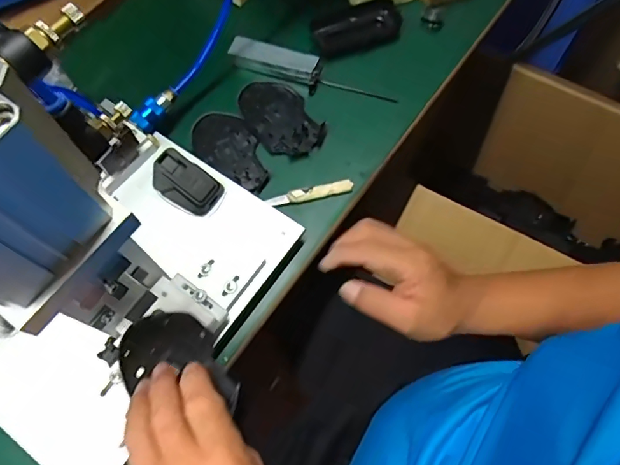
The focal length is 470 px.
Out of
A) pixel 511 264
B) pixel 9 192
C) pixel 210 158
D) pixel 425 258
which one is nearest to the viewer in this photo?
pixel 9 192

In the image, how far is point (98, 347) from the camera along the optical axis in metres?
0.432

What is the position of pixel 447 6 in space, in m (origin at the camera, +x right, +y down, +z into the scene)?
(0.176, -0.288, 0.606)

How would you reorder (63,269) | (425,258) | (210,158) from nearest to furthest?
(63,269), (425,258), (210,158)

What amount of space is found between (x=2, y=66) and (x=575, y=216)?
3.812ft

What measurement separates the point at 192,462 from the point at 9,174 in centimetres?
21.6

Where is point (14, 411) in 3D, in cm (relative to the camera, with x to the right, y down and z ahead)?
(-25.7, 15.6, 41.3)

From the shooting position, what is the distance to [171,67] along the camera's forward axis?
0.693 meters

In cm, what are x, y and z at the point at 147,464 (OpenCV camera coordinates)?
(-10.5, 15.0, 30.6)

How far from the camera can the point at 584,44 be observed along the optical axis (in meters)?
0.963

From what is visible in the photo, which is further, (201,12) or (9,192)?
(201,12)

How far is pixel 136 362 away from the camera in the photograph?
381 mm

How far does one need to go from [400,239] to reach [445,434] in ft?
0.538

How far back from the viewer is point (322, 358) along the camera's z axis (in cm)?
76.3

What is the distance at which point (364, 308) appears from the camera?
0.423m

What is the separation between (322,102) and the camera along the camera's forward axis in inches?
22.06

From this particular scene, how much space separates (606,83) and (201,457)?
110.1 cm

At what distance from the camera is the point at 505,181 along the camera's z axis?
42.96 inches

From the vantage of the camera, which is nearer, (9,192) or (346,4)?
(9,192)

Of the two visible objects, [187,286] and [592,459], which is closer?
[592,459]

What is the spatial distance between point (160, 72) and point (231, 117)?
215 mm

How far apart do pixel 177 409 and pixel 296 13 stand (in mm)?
512

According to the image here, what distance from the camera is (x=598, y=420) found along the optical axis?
250mm
